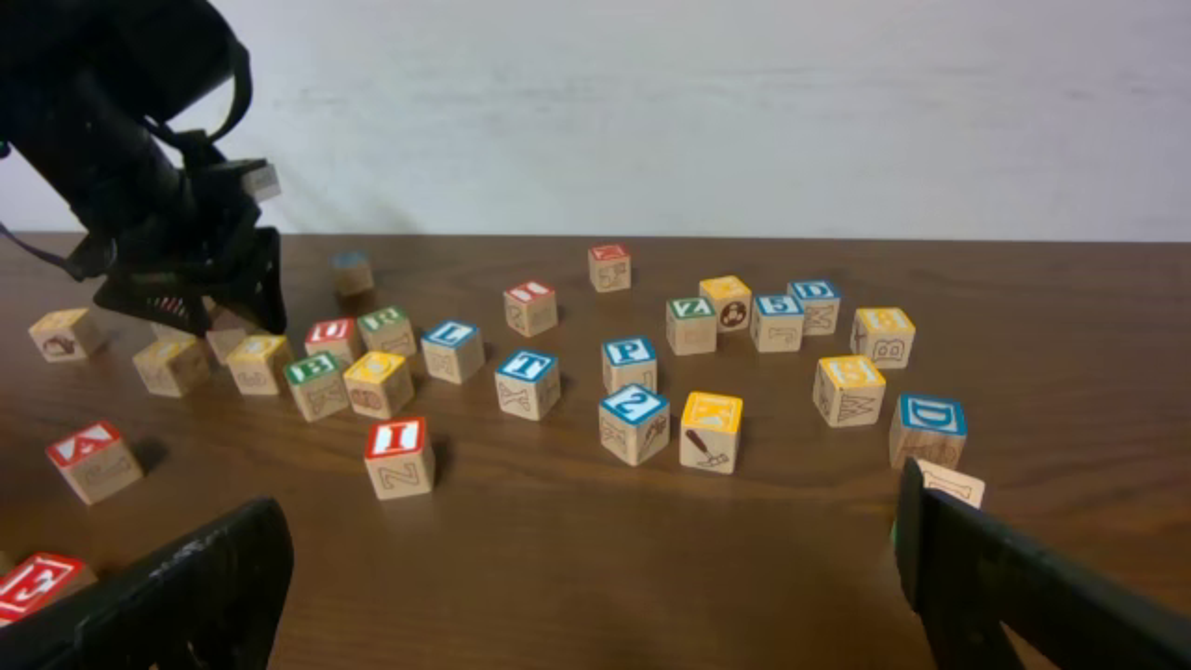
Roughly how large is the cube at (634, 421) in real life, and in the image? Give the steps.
Actual span ~ 4.4 cm
Opposite edges: (634, 386), (634, 464)
Apparent span = 464 - 386 = 78 px
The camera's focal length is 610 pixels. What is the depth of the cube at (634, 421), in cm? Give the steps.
Depth = focal length * actual span / apparent span = 610 * 4.4 / 78 = 34.4 cm
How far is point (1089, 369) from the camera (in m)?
0.399
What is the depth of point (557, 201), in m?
0.618
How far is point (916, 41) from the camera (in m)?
0.499
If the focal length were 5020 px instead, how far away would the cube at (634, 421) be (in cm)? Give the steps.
Depth = focal length * actual span / apparent span = 5020 * 4.4 / 78 = 283.2 cm
